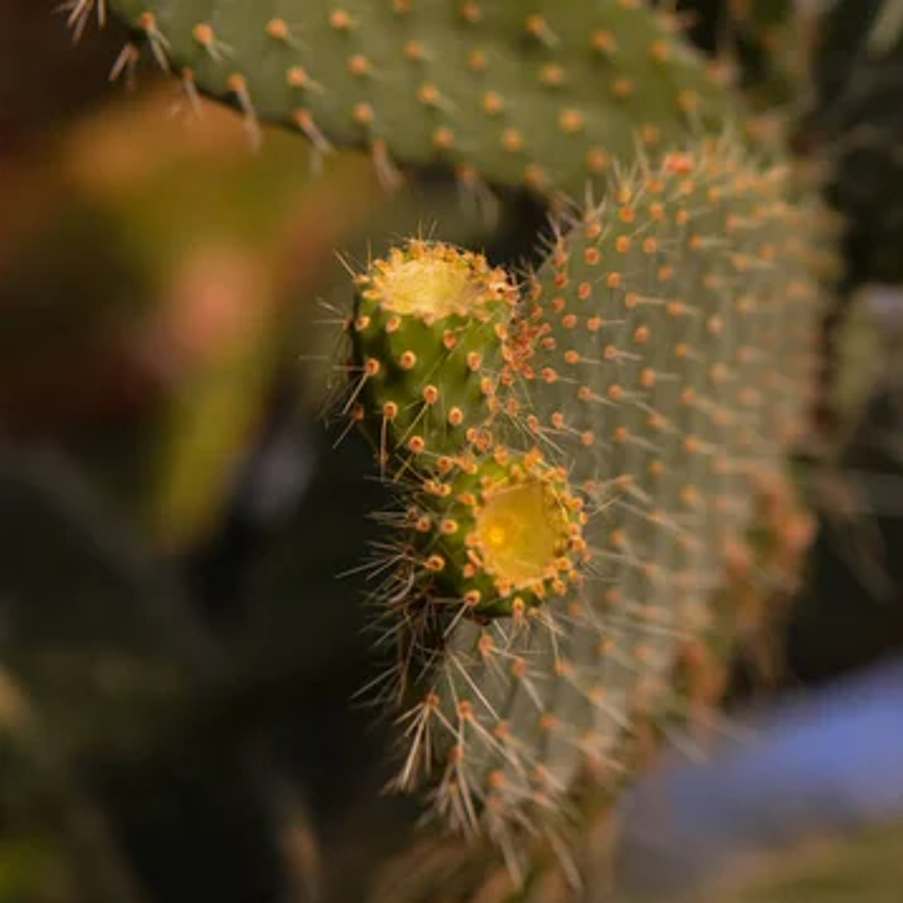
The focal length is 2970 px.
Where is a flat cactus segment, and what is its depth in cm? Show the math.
Location: (649, 485)
Edge pixels: (518, 848), (750, 157)
Span in pixels = sqrt((750 - 518)^2 + (848 - 157)^2) = 729 px
Actual span: about 15.5 cm
Distance from the camera = focal length * actual span / span in pixels = 2970 * 15.5 / 729 = 63.1 cm
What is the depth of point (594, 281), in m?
0.573
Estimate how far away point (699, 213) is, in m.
0.637
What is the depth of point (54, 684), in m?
0.851
